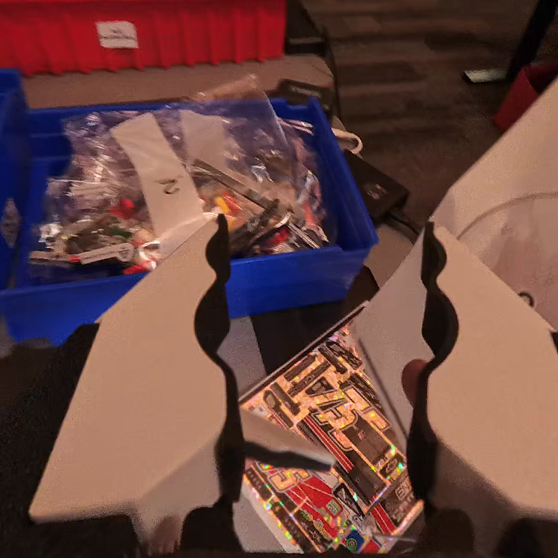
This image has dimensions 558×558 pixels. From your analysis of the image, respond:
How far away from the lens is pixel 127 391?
0.08 meters

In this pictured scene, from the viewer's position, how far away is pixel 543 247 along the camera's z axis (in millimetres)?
170

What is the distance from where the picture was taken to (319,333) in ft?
1.47

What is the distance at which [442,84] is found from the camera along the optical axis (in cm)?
207.1

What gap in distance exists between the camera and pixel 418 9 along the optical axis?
8.294 ft

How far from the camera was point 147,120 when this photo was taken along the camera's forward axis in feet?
1.50

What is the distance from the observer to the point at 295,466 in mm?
188

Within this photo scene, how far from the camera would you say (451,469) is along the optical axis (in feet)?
0.22

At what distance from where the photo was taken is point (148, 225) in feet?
1.26
